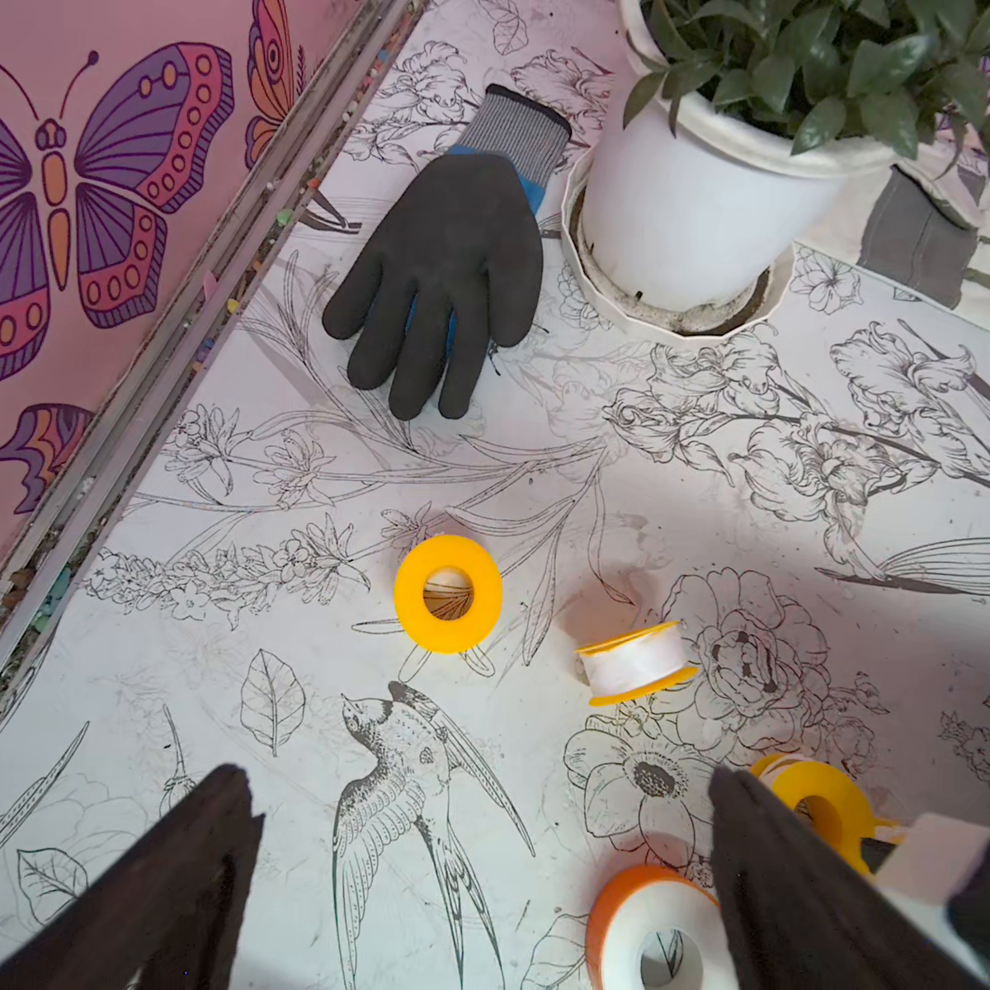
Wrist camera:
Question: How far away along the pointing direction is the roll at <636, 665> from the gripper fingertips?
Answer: 14.1 cm or so.

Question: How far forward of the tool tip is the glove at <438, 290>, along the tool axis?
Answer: Approximately 29.9 cm.

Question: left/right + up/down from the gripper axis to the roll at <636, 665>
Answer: In the gripper's frame, pointing the fingers straight at the roll at <636, 665> calls for a shift of 7.2 cm right and 10.7 cm down.

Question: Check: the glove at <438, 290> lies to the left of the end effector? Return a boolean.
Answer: True

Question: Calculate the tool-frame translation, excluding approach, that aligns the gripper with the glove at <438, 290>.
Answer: It's 3.0 cm left and 3.3 cm up in the gripper's frame.

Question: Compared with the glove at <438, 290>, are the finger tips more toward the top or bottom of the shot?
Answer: The finger tips are nearer the bottom of the shot than the glove at <438, 290>.

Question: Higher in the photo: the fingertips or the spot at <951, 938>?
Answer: The fingertips are higher in the photo.

